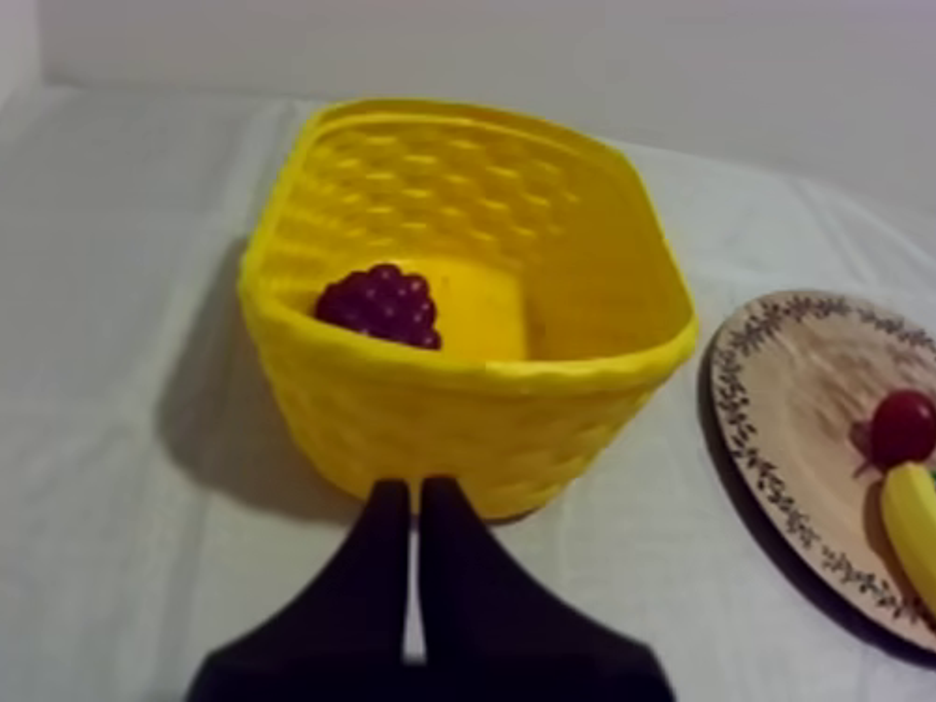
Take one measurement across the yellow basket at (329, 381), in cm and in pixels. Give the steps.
Actual size ≈ 18.5 cm
Opposite edges: (239, 271), (694, 347)
Apparent size = sqrt((694 - 239)^2 + (347 - 271)^2) = 461 px
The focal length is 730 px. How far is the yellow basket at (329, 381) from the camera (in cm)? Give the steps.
Depth = focal length * actual size / apparent size = 730 * 18.5 / 461 = 29.3 cm
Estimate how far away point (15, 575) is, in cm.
28.1
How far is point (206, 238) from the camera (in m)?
0.479
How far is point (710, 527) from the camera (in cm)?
34.8
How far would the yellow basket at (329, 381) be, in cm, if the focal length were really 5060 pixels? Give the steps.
Depth = focal length * actual size / apparent size = 5060 * 18.5 / 461 = 203.1 cm
